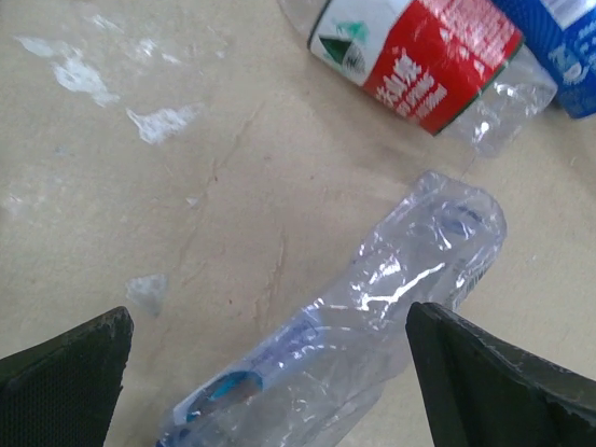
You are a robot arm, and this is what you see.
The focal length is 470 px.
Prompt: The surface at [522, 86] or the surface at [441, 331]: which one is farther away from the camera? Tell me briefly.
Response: The surface at [522, 86] is the more distant one.

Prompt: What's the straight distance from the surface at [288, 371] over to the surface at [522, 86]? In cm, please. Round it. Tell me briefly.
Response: ~15 centimeters

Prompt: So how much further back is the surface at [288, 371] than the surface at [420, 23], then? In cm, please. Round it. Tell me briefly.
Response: Depth difference is 4 centimeters.

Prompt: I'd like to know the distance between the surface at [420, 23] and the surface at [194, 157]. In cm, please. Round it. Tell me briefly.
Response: 10 centimeters

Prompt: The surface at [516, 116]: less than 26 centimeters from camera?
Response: Yes.

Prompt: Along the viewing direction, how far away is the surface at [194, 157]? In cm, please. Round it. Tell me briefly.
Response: I'd estimate 20 centimeters.

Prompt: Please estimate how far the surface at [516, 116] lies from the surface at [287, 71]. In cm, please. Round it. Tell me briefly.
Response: Somewhere around 10 centimeters.

